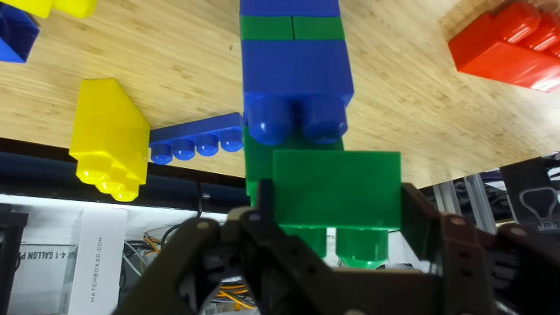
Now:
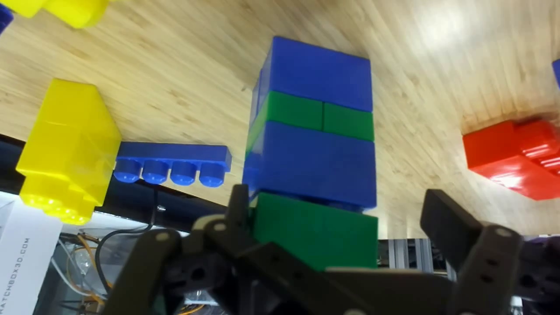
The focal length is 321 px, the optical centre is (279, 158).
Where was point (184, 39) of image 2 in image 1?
[167, 12]
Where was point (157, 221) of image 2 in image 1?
[204, 207]
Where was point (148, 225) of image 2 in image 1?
[197, 212]
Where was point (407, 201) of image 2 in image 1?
[429, 133]
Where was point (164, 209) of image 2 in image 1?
[209, 196]
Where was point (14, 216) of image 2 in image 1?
[86, 221]
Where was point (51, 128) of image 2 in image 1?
[89, 119]
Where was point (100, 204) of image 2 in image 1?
[143, 182]
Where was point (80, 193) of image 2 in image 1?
[123, 170]
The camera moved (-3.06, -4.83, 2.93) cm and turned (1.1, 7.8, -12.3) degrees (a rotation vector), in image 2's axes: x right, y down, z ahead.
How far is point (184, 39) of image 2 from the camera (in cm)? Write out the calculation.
Match in image 1: (167, 12)
Lens distortion: small
With the camera's turn undone = (167, 12) rotated by (-1.1, -7.8, 12.3) degrees = (152, -14)
Parallax in y = -14 - 39 = -53 px
Pixels from centre = -14 - 158 = -172 px
Depth = (focal length * move down - pixels from centre * move ahead) / parallax = (321 * (-4.83) - (-172) * 2.93) / (-53) = (-1550.43 - (-503.96)) / (-53) = -1046.47 / (-53) = 19.7 cm
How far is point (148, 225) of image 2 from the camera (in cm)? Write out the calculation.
Match in image 1: (197, 212)
Lens distortion: small
With the camera's turn undone = (197, 212) rotated by (-1.1, -7.8, 12.3) degrees = (137, 197)
Parallax in y = 197 - 225 = -28 px
Pixels from centre = 197 - 158 = 39 px
Depth = (focal length * move down - pixels from centre * move ahead) / parallax = (321 * (-4.83) - 39 * 2.93) / (-28) = (-1550.43 - 114.27) / (-28) = -1664.7 / (-28) = 59.5 cm
